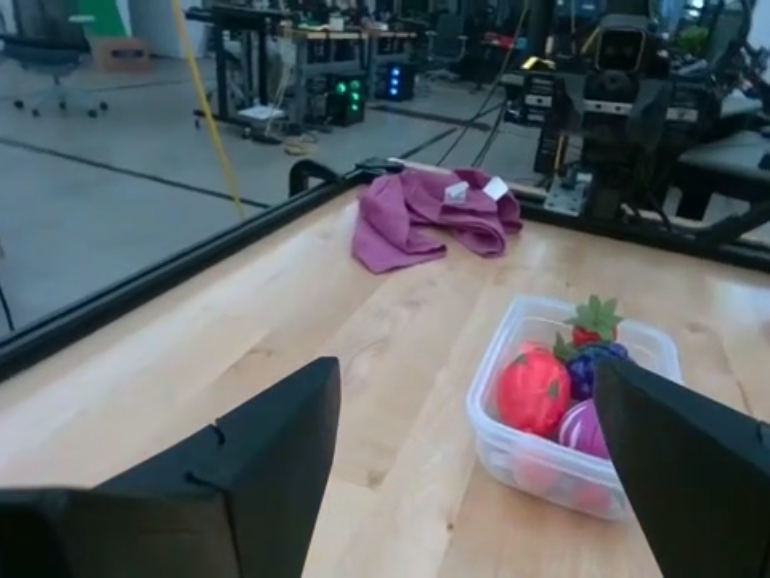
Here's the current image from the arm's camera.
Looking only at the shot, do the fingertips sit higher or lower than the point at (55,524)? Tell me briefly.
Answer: In the shot, the fingertips appear higher than the point at (55,524).
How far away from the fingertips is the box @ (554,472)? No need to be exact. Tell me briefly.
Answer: Distance from the fingertips to the box @ (554,472): 19 cm.
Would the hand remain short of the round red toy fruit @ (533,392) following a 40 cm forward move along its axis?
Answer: No
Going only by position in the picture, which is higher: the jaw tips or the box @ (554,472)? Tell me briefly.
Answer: The jaw tips are higher in the picture.
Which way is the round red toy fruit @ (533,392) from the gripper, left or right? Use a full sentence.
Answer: With the gripper as reference, the round red toy fruit @ (533,392) sits to the right.
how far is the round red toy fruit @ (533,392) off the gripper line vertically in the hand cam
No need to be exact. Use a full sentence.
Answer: To line the gripper up with the round red toy fruit @ (533,392) in its own frame, it must move 11 cm down.
